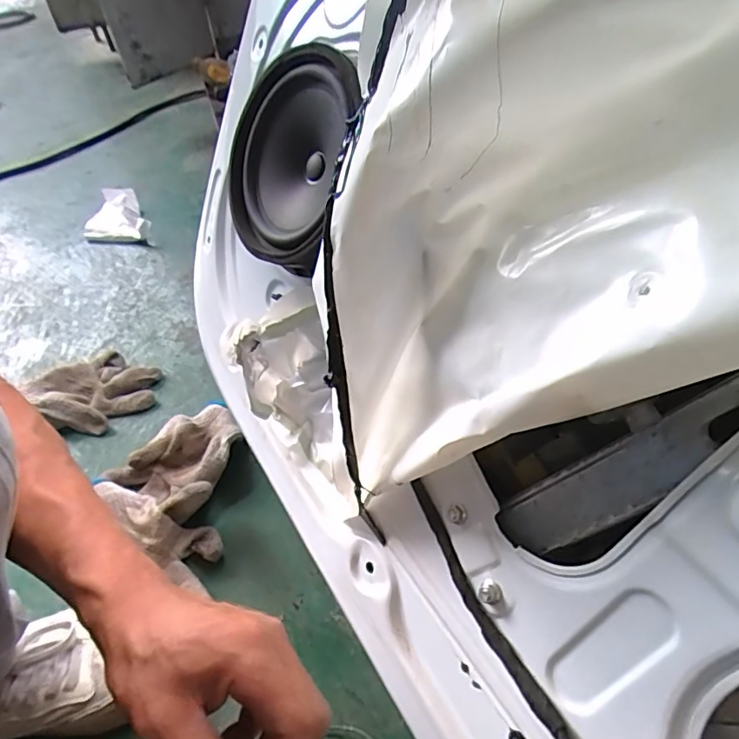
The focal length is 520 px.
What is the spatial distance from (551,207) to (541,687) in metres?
0.26

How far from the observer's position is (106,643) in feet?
0.89

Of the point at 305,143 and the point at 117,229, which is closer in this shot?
the point at 305,143

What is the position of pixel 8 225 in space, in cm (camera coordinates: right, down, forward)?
(-78.5, -31.3, 113.0)

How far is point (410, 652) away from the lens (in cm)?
34.9

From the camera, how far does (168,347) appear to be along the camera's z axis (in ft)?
2.62

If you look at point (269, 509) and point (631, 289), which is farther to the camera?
point (269, 509)

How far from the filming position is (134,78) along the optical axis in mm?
1408

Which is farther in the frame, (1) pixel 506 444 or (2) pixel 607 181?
(1) pixel 506 444

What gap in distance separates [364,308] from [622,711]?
0.25 m

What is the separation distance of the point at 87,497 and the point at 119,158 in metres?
1.31

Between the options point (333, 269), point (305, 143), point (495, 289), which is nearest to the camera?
point (495, 289)

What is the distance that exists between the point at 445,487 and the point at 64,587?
0.770 ft

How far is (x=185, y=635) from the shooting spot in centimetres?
26.3

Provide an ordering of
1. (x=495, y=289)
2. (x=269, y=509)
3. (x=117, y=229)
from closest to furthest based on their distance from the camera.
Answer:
1. (x=495, y=289)
2. (x=269, y=509)
3. (x=117, y=229)

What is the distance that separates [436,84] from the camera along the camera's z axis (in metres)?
0.25

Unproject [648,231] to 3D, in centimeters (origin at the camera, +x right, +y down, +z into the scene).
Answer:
(12.0, -5.9, 22.4)

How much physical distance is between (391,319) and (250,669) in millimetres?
199

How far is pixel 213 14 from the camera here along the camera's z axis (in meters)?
1.63

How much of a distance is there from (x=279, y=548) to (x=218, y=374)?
0.20 m

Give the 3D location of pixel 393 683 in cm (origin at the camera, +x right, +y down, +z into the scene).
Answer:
(1.6, 21.3, 35.3)

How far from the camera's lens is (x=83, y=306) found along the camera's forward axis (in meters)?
0.90

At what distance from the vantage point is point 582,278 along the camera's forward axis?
0.794 feet
